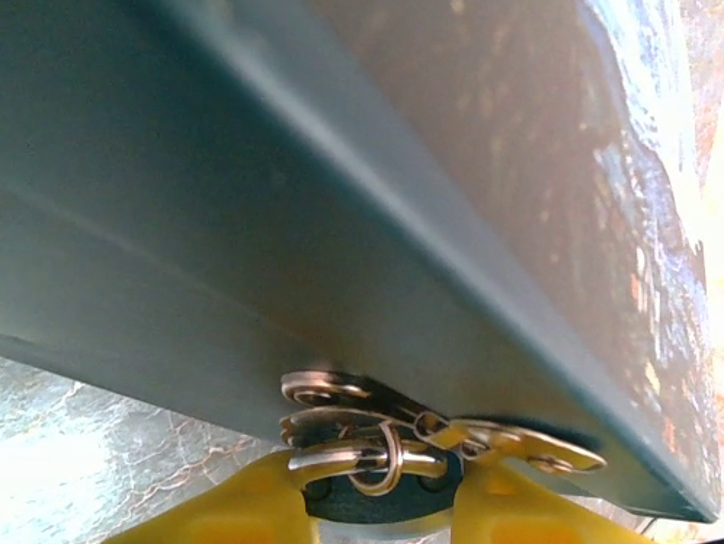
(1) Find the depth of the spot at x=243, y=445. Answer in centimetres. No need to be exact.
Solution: Around 16 centimetres.
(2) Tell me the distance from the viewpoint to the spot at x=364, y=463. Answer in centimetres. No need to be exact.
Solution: About 8 centimetres from the camera.
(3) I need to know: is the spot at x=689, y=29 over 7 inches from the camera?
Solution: Yes
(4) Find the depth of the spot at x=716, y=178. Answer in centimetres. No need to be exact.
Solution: About 57 centimetres from the camera.
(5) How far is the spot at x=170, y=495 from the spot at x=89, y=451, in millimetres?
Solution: 28 millimetres
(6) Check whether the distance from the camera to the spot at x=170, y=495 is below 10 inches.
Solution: Yes
